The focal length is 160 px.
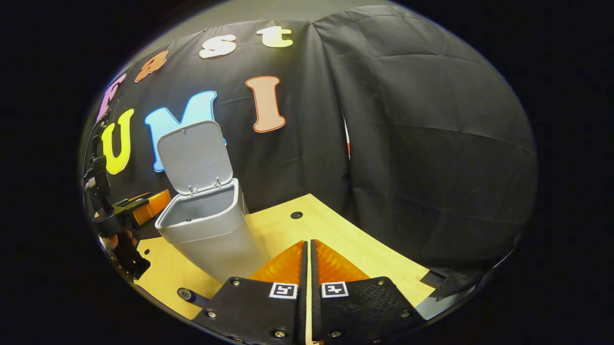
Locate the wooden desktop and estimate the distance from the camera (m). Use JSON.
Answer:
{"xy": [355, 249], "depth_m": 0.399}

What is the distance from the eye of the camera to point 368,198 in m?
0.713

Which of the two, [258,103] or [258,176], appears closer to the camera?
[258,103]

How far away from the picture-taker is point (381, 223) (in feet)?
2.255

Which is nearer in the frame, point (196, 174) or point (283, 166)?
point (196, 174)

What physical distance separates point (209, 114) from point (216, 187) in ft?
1.149

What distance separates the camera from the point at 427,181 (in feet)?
1.440

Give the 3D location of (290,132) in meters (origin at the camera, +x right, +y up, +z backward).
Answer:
(-0.081, 0.236, -0.683)

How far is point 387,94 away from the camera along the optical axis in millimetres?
432

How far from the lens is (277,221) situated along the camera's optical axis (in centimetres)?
61.3

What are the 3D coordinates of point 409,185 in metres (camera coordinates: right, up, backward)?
(0.399, -0.033, -0.509)

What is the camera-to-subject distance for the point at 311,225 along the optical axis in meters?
0.558

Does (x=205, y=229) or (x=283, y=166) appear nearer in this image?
(x=205, y=229)

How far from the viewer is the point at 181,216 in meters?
0.288

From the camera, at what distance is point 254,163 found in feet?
2.090

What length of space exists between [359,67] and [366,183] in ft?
1.995

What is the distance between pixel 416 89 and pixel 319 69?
492 mm

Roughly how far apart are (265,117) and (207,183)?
41.2 centimetres
